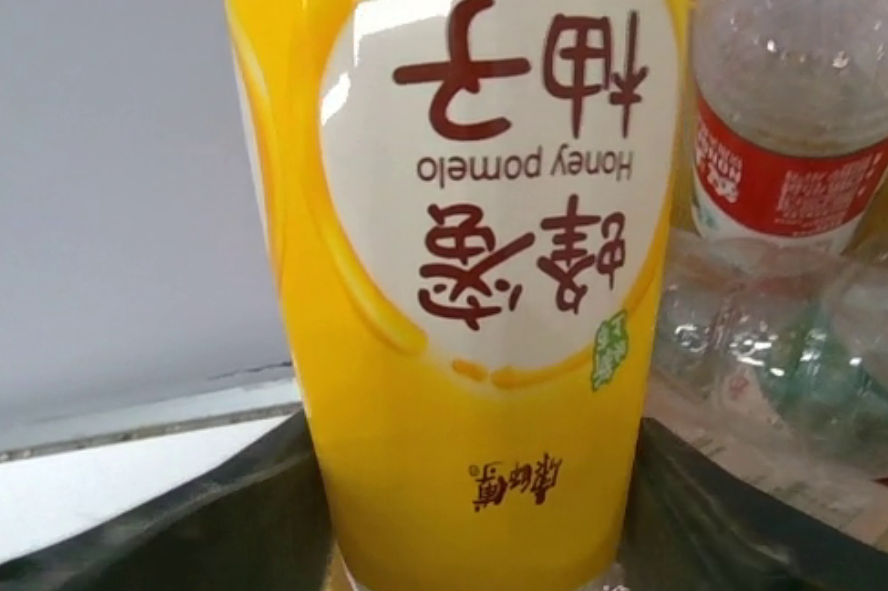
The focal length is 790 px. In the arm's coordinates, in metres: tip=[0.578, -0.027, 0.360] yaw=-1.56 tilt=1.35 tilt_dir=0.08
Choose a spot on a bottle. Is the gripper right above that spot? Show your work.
Bottle: pixel (819, 347)
Going straight down, the gripper lands at: (474, 423)
Offset right in the image ≈ 0.079 m
Offset up in the image ≈ 0.051 m
Image right, in the arm's axes = (cos(yaw), sin(yaw)) = (cos(-1.56), sin(-1.56)) = (0.011, -1.000)
Image up, in the arm's axes = (-sin(yaw), cos(yaw)) = (1.000, 0.011)
Move = offset right × image right + offset up × image up = 0.079 × (0.011, -1.000) + 0.051 × (1.000, 0.011) = (0.052, -0.078) m
New position = tip + move = (0.578, -0.027) + (0.052, -0.078) = (0.630, -0.105) m
Length of the move = √(0.052² + (-0.078)²) = 0.094 m
Lined up (within 0.02 m)? 0.094 ≥ 0.02, so no
